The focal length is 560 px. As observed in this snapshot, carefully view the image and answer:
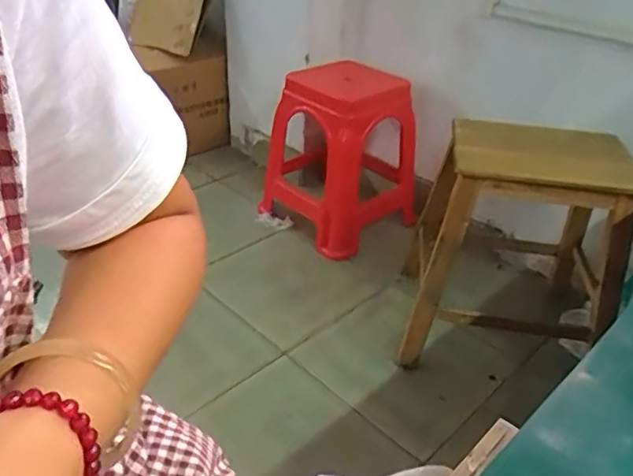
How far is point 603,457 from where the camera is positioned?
0.304m

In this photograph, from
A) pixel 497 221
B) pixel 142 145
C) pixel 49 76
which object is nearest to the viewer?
pixel 49 76

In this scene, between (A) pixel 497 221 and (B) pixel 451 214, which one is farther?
(A) pixel 497 221

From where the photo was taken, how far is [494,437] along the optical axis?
0.362 meters

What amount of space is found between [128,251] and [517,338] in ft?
3.902

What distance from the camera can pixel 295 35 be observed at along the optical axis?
1723 millimetres

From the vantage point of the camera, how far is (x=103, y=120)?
0.259 meters

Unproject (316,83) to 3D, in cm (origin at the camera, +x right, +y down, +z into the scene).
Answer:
(-0.1, -41.6, 151.3)

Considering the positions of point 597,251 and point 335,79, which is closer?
point 597,251

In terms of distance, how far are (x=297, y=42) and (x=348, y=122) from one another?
0.407m

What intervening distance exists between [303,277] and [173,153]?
53.88 inches

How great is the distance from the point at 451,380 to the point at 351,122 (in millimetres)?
696

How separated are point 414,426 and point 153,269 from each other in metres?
0.964

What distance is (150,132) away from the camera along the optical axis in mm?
289

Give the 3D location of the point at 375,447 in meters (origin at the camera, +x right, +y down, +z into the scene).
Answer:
(0.118, 0.421, 1.132)

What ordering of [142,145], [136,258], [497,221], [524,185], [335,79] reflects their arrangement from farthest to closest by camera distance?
[497,221] > [335,79] > [524,185] > [136,258] > [142,145]

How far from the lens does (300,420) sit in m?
1.193

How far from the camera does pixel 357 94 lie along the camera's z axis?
4.816 feet

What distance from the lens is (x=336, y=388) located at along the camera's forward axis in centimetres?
124.9

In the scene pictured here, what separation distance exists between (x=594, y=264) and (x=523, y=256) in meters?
0.291

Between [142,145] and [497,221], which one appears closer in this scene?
[142,145]

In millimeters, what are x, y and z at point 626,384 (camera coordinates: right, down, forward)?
(190, 90, 344)

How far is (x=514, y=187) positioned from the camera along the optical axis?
1075 mm
